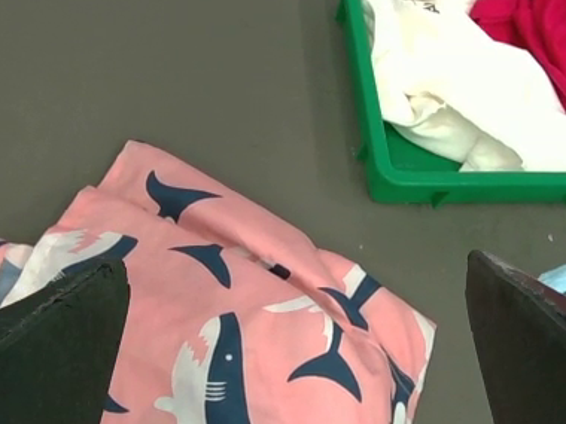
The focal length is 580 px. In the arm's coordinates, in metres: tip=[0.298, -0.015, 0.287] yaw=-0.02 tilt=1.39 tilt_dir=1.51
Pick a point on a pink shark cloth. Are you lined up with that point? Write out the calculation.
Pink shark cloth: at (264, 392)
Where the gripper would land, going straight down: (228, 406)
Gap right in the picture ≈ 0.020 m
Gap up in the picture ≈ 0.009 m
Picture right, in the arm's axes = (cos(yaw), sin(yaw)) = (cos(-0.02), sin(-0.02)) = (1.000, -0.020)
Picture up, in the arm's axes = (-sin(yaw), cos(yaw)) = (0.020, 1.000)
Move = gap right · picture right + gap up · picture up = 0.020 · (1.000, -0.020) + 0.009 · (0.020, 1.000) = (0.020, 0.009) m
New position = tip + move = (0.298, -0.015) + (0.020, 0.009) = (0.318, -0.006) m
Length of the move = √(0.020² + 0.009²) = 0.022 m
Lined up (within 0.02 m)? 0.022 ≥ 0.02, so no
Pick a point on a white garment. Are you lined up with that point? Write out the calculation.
White garment: at (472, 98)
Where the gripper would land, going straight down: (228, 406)
Gap right in the picture ≈ 0.194 m
Gap up in the picture ≈ 0.258 m
Picture right, in the arm's axes = (cos(yaw), sin(yaw)) = (cos(-0.02), sin(-0.02)) = (1.000, -0.020)
Picture up, in the arm's axes = (-sin(yaw), cos(yaw)) = (0.020, 1.000)
Move = gap right · picture right + gap up · picture up = 0.194 · (1.000, -0.020) + 0.258 · (0.020, 1.000) = (0.199, 0.254) m
New position = tip + move = (0.298, -0.015) + (0.199, 0.254) = (0.497, 0.239) m
Length of the move = √(0.199² + 0.254²) = 0.323 m
Lined up (within 0.02 m)? 0.323 ≥ 0.02, so no
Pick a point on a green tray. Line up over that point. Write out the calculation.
Green tray: at (410, 180)
Where the gripper would land, going straight down: (228, 406)
Gap right in the picture ≈ 0.120 m
Gap up in the picture ≈ 0.156 m
Picture right, in the arm's axes = (cos(yaw), sin(yaw)) = (cos(-0.02), sin(-0.02)) = (1.000, -0.020)
Picture up, in the arm's axes = (-sin(yaw), cos(yaw)) = (0.020, 1.000)
Move = gap right · picture right + gap up · picture up = 0.120 · (1.000, -0.020) + 0.156 · (0.020, 1.000) = (0.123, 0.154) m
New position = tip + move = (0.298, -0.015) + (0.123, 0.154) = (0.421, 0.139) m
Length of the move = √(0.123² + 0.154²) = 0.197 m
Already lined up (within 0.02 m)? 0.197 ≥ 0.02, so no
